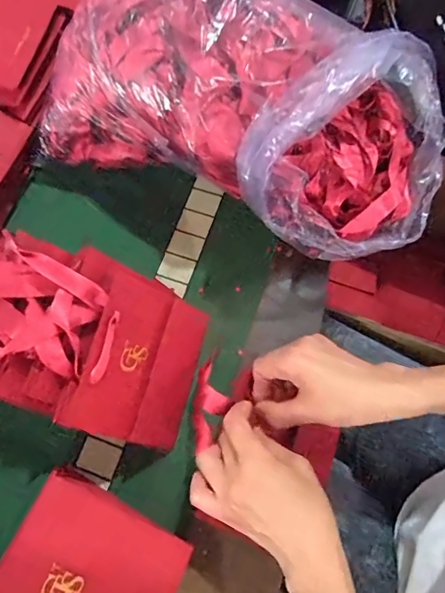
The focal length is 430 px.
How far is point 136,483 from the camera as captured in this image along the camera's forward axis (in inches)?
17.68

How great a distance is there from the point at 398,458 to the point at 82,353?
0.400 meters

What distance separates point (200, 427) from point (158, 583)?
12.9 centimetres

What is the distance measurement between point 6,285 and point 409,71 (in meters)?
0.460

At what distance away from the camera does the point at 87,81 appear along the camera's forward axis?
1.460 ft

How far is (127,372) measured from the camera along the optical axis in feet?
1.326

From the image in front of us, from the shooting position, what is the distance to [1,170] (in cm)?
46.7

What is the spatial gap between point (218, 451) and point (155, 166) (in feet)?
1.112

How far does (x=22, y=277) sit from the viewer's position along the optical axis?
0.384 meters

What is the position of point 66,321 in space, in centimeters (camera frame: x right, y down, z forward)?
(-13.2, 2.1, 36.8)

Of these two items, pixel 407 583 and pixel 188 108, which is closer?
pixel 188 108

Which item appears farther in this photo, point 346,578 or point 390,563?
point 390,563

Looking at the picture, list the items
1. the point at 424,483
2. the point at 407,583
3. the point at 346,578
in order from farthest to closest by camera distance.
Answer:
the point at 424,483
the point at 407,583
the point at 346,578

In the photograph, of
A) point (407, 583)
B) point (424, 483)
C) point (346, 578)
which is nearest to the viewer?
point (346, 578)

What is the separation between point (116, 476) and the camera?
1.463 feet

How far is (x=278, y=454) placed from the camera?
1.208 feet

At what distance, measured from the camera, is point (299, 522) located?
34.5 centimetres

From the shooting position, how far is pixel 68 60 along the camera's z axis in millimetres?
447

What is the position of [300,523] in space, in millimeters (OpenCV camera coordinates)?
(58, 170, 345)

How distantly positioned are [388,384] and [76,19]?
497 mm

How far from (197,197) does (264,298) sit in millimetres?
152

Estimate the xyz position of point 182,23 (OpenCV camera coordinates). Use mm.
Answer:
(-38, -264, 397)
